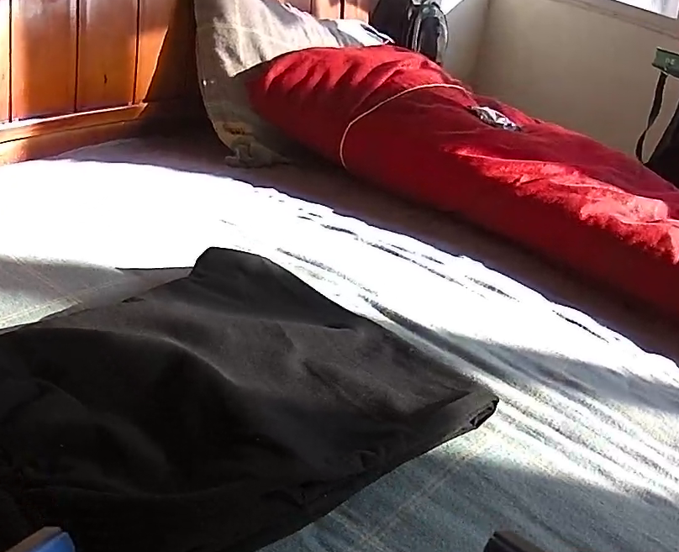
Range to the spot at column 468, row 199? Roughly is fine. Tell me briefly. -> Roughly 85 centimetres.
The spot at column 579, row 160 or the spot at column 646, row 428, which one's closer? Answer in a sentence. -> The closer one is the spot at column 646, row 428.
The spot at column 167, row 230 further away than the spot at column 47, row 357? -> yes
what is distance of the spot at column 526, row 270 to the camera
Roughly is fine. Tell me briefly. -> Somewhere near 75 centimetres.
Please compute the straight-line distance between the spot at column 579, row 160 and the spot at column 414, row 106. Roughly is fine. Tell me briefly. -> Approximately 28 centimetres.
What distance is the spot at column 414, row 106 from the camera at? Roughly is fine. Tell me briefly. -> Roughly 97 centimetres.
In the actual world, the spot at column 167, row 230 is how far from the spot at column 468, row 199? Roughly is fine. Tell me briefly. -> Estimated: 41 centimetres.
